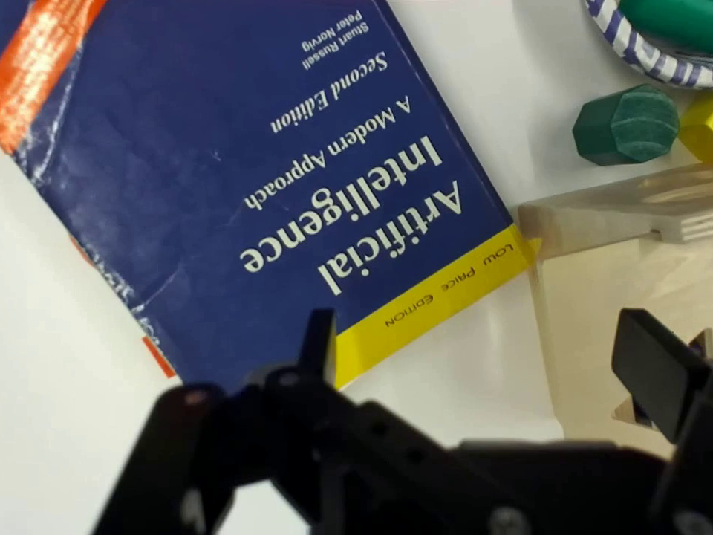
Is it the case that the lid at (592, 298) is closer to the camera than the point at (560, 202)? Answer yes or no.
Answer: yes
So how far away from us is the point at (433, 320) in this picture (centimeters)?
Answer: That's 28.2 centimeters.
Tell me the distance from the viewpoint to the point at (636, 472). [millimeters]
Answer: Roughly 90 millimeters.
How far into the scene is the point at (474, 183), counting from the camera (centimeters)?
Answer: About 27.2 centimeters from the camera.
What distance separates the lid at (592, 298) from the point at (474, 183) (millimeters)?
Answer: The distance is about 98 millimeters.
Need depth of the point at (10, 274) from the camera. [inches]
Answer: The point at (10, 274) sits about 12.2 inches away.
